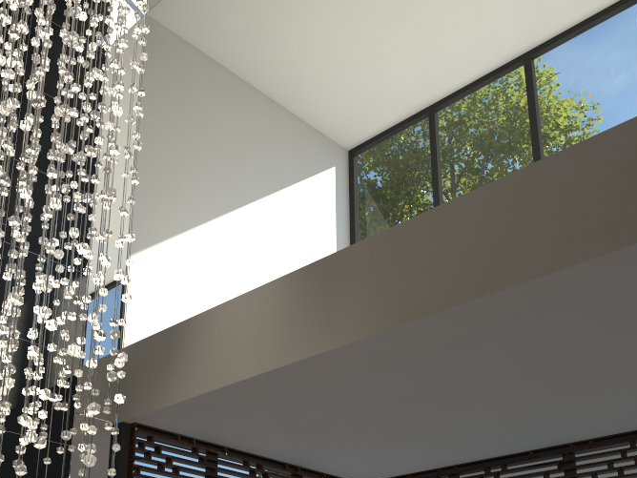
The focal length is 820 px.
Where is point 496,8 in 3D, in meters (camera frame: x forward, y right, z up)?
(6.51, 1.26, 1.60)

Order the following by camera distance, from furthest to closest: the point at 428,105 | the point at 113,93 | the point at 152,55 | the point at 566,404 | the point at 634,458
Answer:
the point at 428,105 > the point at 152,55 > the point at 634,458 > the point at 566,404 > the point at 113,93

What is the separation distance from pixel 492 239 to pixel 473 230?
4.5 inches

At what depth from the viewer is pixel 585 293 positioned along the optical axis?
339cm

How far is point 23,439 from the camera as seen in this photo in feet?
9.67

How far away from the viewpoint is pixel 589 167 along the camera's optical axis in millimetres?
3316

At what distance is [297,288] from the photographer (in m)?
4.19

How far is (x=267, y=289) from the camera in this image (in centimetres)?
435

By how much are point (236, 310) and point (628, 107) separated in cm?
328

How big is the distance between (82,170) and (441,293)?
163 cm

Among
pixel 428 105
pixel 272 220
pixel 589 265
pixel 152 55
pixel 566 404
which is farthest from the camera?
pixel 428 105

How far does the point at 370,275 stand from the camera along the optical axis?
388 centimetres

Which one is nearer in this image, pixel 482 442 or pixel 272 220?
pixel 482 442

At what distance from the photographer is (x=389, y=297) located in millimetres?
3745

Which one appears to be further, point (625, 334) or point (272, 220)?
point (272, 220)

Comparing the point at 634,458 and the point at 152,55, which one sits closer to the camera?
the point at 634,458

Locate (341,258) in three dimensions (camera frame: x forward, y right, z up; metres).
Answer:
(4.05, 0.11, -0.10)

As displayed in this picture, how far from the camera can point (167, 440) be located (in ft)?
16.3

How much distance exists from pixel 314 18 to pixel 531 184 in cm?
347

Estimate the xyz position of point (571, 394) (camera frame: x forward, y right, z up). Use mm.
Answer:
(4454, 1358, -833)

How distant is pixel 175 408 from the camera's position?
462 cm

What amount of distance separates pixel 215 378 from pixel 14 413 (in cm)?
115

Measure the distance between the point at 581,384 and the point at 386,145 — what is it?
12.3ft
